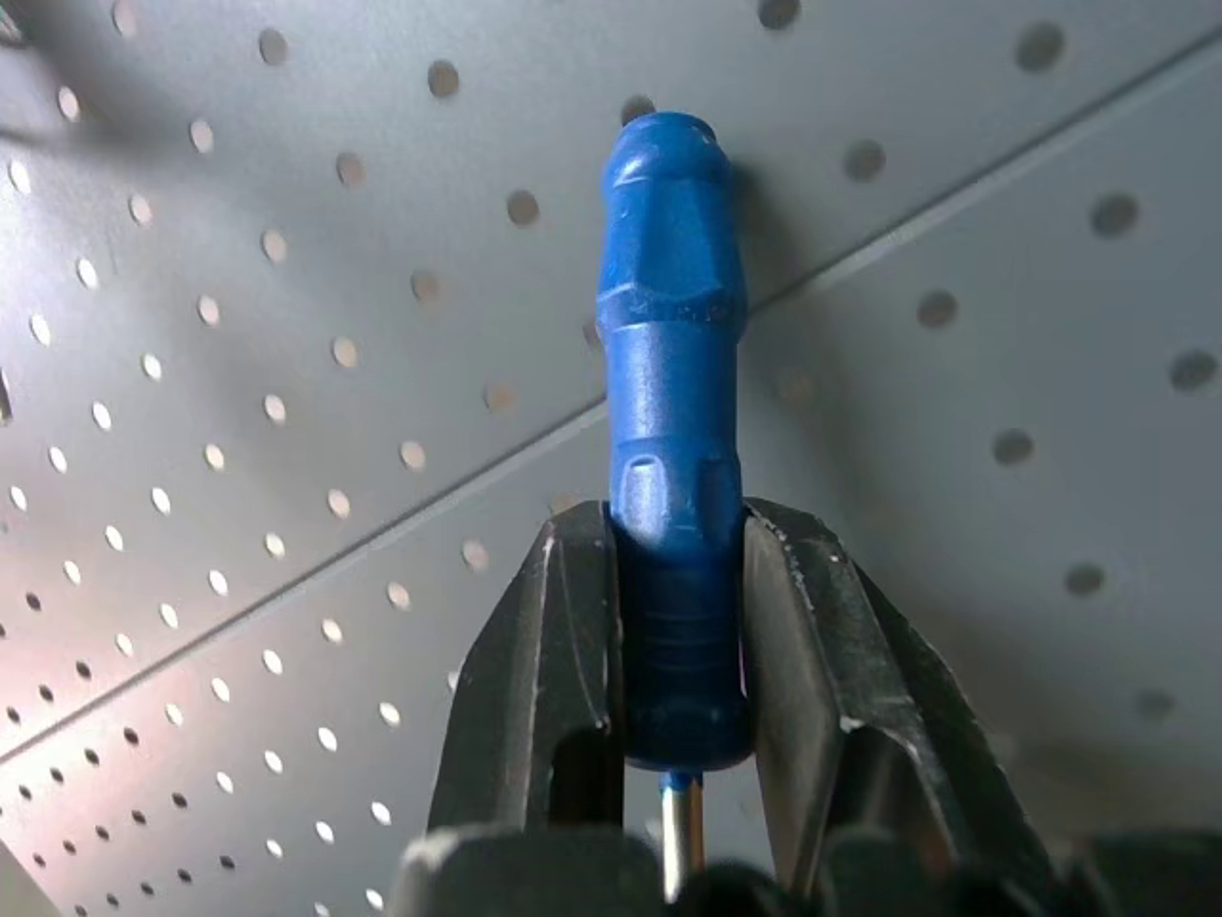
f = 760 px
the small blue-handled screwdriver width estimate - 16 millimetres
depth to the small blue-handled screwdriver - 91 millimetres
